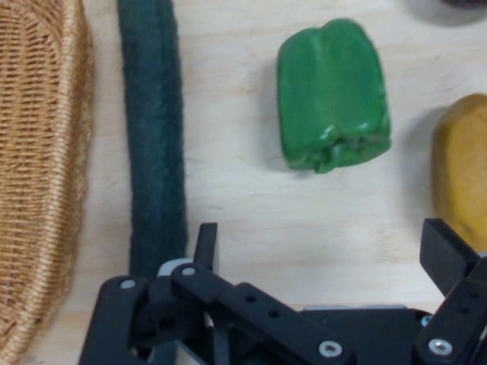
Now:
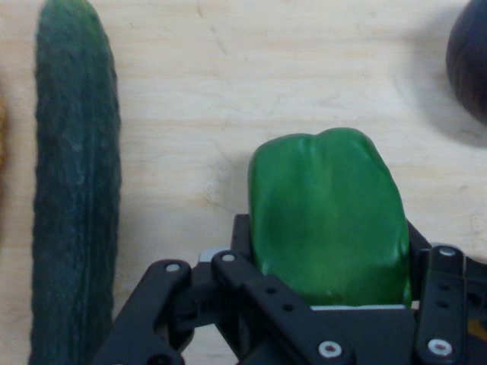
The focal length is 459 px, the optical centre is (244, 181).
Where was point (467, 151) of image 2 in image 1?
[439, 30]
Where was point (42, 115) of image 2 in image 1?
[122, 31]
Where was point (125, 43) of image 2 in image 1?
out of view
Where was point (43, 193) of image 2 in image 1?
[131, 84]
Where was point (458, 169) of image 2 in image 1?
[432, 44]
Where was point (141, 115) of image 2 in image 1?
[189, 32]
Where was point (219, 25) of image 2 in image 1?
out of view
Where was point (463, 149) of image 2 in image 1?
[436, 29]
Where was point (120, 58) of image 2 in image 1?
out of view
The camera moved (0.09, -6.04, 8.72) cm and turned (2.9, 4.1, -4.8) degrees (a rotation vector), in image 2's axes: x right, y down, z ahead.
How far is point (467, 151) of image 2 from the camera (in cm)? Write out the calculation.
In image 1: (439, 30)
Lens distortion: small
With the camera's turn undone = (439, 30) rotated by (-2.9, -4.1, 4.8) degrees = (409, 74)
Shift in y = 74 − 151 = -77 px
Pixels from centre = 74 − 181 = -107 px
Depth = (focal length × move down − pixels from centre × move ahead) / shift = (459 × (-6.04) − (-107) × 8.72) / (-77) = (-2772.36 − (-933.04)) / (-77) = -1839.32 / (-77) = 23.9 cm
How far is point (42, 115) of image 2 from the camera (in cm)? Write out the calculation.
In image 1: (122, 31)
Lens distortion: small
With the camera's turn undone = (122, 31) rotated by (-2.9, -4.1, 4.8) degrees = (101, 42)
Shift in y = 42 − 115 = -73 px
Pixels from centre = 42 − 181 = -139 px
Depth = (focal length × move down − pixels from centre × move ahead) / shift = (459 × (-6.04) − (-139) × 8.72) / (-73) = (-2772.36 − (-1212.08)) / (-73) = -1560.28 / (-73) = 21.4 cm
